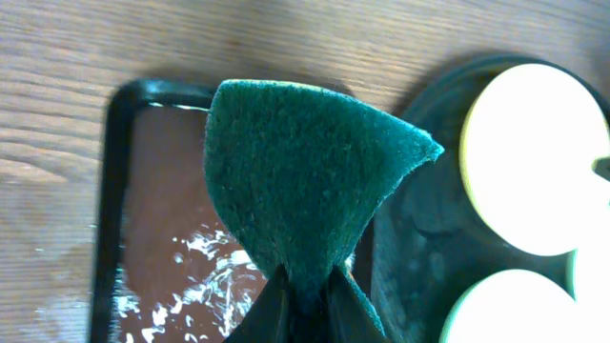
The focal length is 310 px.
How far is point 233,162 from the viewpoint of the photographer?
0.091 m

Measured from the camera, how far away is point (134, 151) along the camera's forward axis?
22.0cm

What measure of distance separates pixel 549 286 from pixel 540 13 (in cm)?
29.4

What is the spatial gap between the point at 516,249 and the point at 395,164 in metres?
0.309

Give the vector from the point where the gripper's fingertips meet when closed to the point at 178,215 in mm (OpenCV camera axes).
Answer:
(-94, -1, 133)

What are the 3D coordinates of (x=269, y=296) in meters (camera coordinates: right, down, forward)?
(-0.009, 0.029, 0.071)

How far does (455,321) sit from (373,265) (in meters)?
0.110

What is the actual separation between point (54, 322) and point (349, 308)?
0.243m

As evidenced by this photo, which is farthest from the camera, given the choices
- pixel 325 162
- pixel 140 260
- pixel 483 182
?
pixel 483 182

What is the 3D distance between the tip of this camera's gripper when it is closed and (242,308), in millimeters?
165

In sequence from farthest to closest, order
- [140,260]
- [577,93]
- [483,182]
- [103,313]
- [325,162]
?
[577,93]
[483,182]
[140,260]
[103,313]
[325,162]

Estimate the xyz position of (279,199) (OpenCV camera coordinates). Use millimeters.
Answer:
(-8, 8, 85)

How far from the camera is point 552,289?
0.997 feet

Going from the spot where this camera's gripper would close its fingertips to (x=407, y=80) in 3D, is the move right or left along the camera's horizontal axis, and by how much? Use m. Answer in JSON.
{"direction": "right", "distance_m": 0.096}

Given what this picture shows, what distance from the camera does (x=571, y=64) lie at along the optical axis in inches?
13.85

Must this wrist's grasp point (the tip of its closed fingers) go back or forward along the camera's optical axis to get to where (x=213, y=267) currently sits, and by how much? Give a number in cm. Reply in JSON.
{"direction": "forward", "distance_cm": 13.7}

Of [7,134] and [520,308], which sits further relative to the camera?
[520,308]

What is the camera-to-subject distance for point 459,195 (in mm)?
298

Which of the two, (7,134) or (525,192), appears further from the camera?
(525,192)

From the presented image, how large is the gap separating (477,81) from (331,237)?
29.6cm

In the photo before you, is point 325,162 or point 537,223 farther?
point 537,223

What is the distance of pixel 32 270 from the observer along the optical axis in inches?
8.18

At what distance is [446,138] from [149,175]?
0.857 ft

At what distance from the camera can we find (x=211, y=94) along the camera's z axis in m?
0.217

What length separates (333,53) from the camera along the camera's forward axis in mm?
274

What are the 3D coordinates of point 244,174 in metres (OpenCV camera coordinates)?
(-0.018, 0.001, 0.090)

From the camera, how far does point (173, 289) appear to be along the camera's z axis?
0.225m
